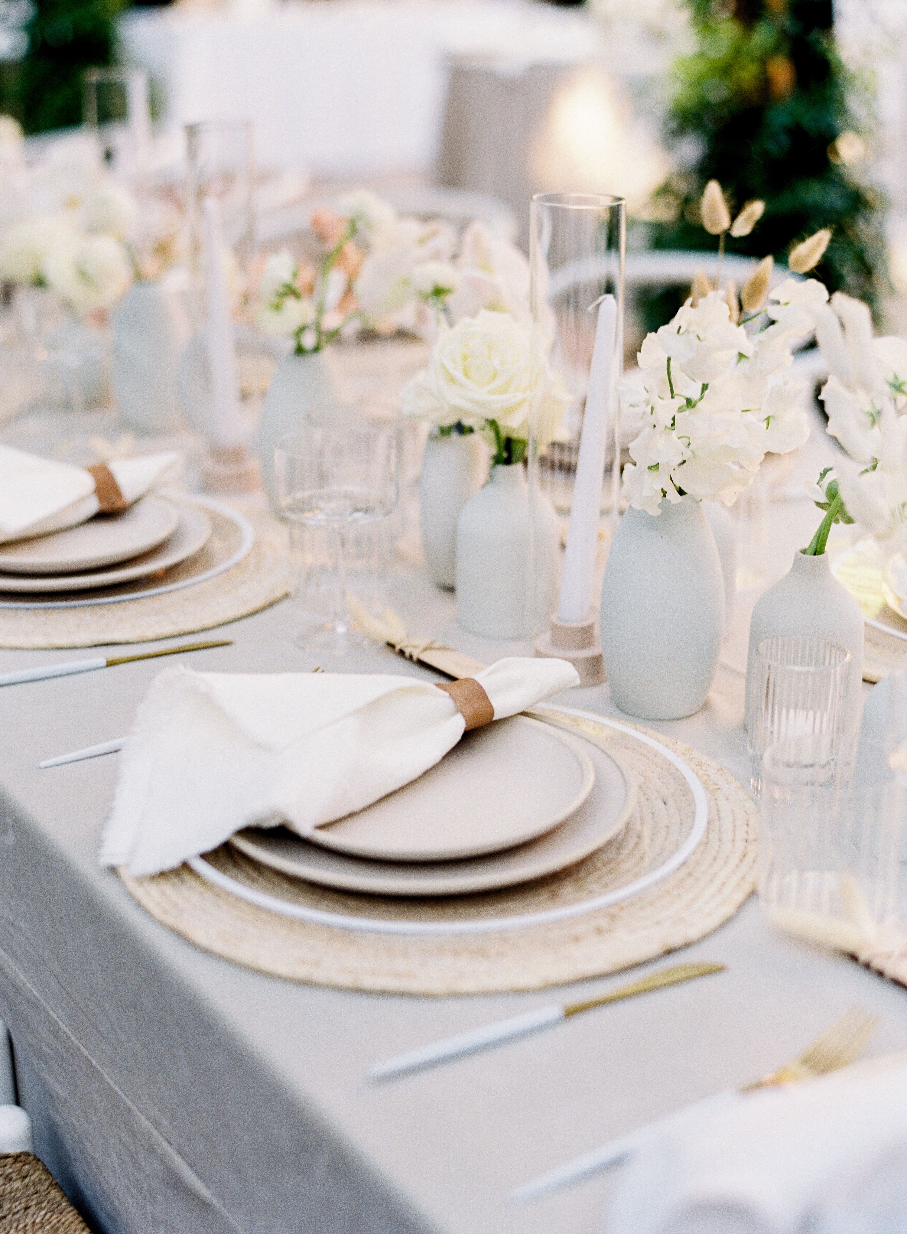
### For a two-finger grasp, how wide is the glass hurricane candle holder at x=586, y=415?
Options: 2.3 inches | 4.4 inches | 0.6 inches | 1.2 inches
2.3 inches

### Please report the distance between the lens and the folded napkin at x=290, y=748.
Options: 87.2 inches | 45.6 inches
45.6 inches

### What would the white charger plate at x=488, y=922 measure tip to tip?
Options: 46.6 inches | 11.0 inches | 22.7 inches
11.0 inches

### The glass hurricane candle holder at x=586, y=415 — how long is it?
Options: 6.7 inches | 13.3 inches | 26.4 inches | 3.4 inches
13.3 inches

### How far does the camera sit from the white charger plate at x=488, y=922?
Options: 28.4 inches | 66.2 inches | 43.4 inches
43.4 inches

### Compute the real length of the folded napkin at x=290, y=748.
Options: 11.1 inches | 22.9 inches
11.1 inches

